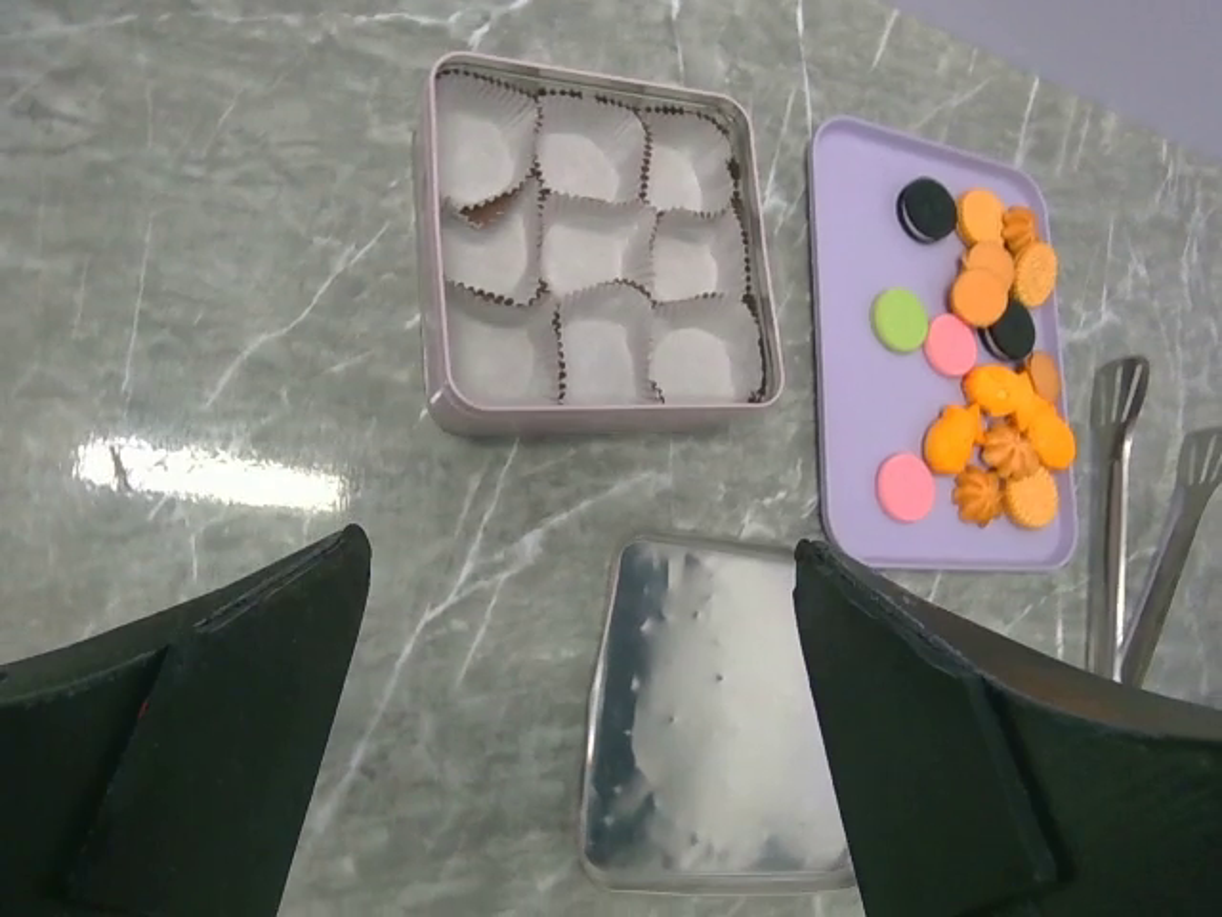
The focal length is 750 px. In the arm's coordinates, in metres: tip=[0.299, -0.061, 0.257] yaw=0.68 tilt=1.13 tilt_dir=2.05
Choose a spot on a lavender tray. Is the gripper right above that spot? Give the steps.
Lavender tray: pixel (881, 400)
Going straight down, the gripper lands at: (406, 592)
Gap right in the picture ~ 0.297 m
Gap up in the picture ~ 0.133 m
Picture right, in the arm's axes = (cos(yaw), sin(yaw)) = (cos(0.68), sin(0.68)) = (0.778, 0.629)
Picture up, in the arm's axes = (-sin(yaw), cos(yaw)) = (-0.629, 0.778)
Move = gap right * picture right + gap up * picture up = 0.297 * (0.778, 0.629) + 0.133 * (-0.629, 0.778) = (0.147, 0.290) m
Goal = tip + move = (0.299, -0.061) + (0.147, 0.290) = (0.446, 0.229) m
Distance to move = sqrt(0.147**2 + 0.290**2) = 0.325 m
Lined up (within 0.02 m)? 0.325 >= 0.02, so no
